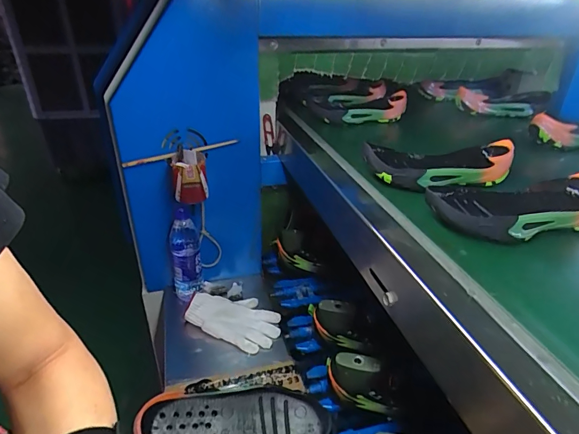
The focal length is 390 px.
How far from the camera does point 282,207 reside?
38.75 inches

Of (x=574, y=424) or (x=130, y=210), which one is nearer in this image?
(x=574, y=424)

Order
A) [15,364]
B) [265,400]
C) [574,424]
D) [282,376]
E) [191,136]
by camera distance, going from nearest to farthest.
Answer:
[574,424] → [15,364] → [265,400] → [282,376] → [191,136]

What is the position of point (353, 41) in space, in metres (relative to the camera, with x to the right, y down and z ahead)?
(0.134, -0.367, 0.822)

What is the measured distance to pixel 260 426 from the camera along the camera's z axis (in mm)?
603

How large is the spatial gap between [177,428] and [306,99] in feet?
2.34

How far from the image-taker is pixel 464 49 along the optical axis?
850 mm

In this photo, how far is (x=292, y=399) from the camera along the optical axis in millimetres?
631

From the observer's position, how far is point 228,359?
78.1 cm

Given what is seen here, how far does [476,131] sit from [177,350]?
0.87 metres

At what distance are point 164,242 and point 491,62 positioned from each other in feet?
2.77

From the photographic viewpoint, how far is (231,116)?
3.142 feet

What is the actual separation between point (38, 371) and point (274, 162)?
2.008 ft

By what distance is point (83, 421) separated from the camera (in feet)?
1.04

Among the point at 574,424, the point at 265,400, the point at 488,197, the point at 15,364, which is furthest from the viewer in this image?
the point at 265,400

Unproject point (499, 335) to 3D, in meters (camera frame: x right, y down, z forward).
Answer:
(0.174, 0.098, 0.324)

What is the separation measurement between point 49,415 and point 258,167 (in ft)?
2.10

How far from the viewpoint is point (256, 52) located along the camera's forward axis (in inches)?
31.23

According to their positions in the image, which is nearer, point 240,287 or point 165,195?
point 165,195

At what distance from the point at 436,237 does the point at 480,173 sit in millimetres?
152

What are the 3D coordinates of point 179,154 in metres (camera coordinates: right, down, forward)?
(-0.220, -0.126, 0.784)

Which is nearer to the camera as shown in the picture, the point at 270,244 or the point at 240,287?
the point at 240,287

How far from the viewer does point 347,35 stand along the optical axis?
781mm
